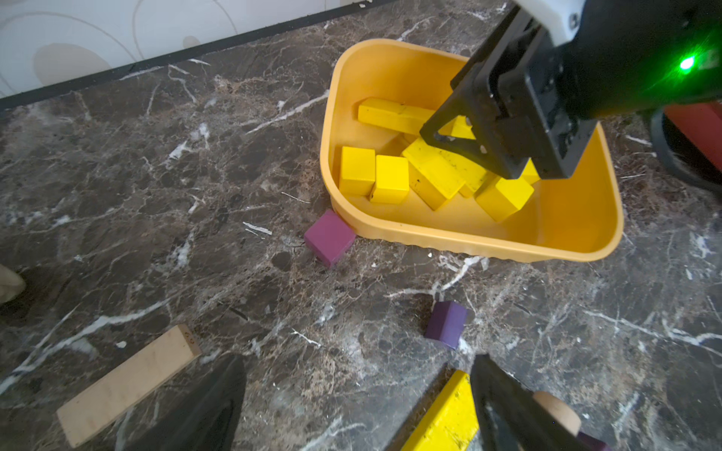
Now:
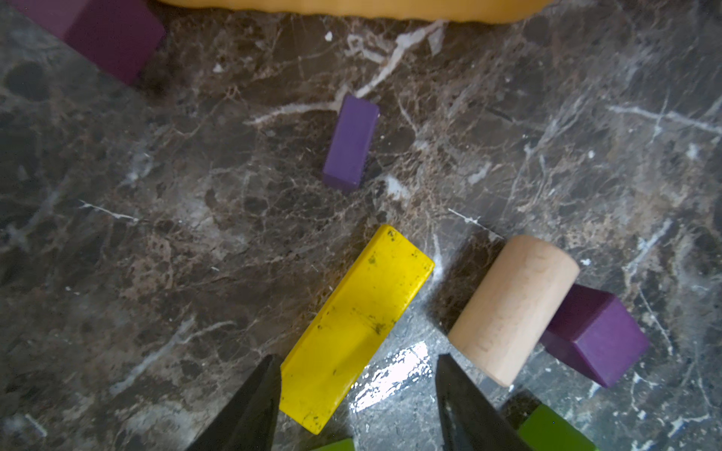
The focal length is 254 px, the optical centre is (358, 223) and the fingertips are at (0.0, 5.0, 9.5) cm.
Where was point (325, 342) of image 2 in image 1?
[428, 448]
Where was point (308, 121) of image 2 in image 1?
[417, 299]
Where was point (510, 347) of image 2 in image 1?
out of view
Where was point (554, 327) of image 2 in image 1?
out of view
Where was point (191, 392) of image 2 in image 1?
out of view
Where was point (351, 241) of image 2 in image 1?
[438, 378]
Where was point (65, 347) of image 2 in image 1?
[263, 426]
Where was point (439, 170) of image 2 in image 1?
[489, 338]
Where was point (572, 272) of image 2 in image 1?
[577, 423]
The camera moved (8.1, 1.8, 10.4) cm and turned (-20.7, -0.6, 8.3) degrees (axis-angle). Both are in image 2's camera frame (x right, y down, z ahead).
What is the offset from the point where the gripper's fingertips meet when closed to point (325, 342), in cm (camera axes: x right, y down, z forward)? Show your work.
Same point in image 1: (428, 448)
Lens distortion: small
Corrected for the turn = (428, 448) rotated by (20.7, 0.6, -8.3) degrees = (437, 311)
Disparity in x = 437 − 325 = 112 px
Pixels from centre = 437 − 358 = 79 px
Depth = (focal length × move right − pixels from centre × move ahead) ÷ disparity = (254 × 8.1 − 79 × 10.4) ÷ 112 = (2057.4 − 821.6) ÷ 112 = 1235.8 ÷ 112 = 11.0 cm
Right of the camera ≈ -1.4 cm
Down from the camera ≈ 4.8 cm
Offset = (right, down, depth) − fingertips = (-1.4, 4.8, 11.0) − (0.0, 5.0, 9.5) = (-1.4, -0.2, 1.5) cm
Would the fingertips close on that exact spot? maybe
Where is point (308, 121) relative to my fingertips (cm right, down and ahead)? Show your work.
Same point in image 1: (417, 299)
Lens distortion: small
Corrected for the turn = (417, 299) rotated by (20.7, 0.6, -8.3) degrees = (421, 196)
Disparity in x = 421 − 308 = 113 px
Pixels from centre = 421 − 358 = 63 px
Depth = (focal length × move right − pixels from centre × move ahead) ÷ disparity = (254 × 8.1 − 63 × 10.4) ÷ 113 = (2057.4 − 655.2) ÷ 113 = 1402.2 ÷ 113 = 12.4 cm
Right of the camera ≈ -2.4 cm
Down from the camera ≈ -4.7 cm
Offset = (right, down, depth) − fingertips = (-2.4, -4.7, 12.4) − (0.0, 5.0, 9.5) = (-2.4, -9.7, 2.9) cm
Would the fingertips close on that exact spot? no
